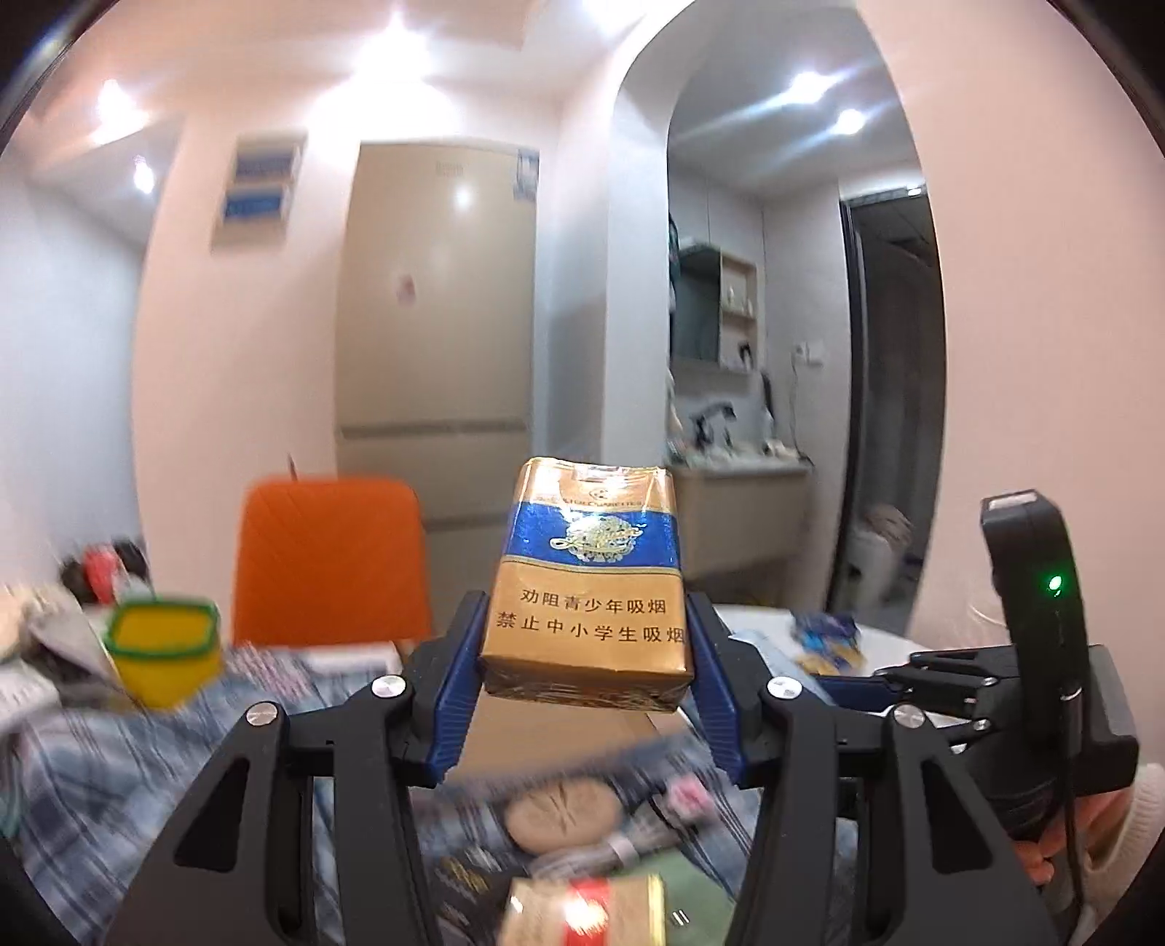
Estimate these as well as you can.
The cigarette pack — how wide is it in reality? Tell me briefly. The real-world width of the cigarette pack is close to 4.8 centimeters.
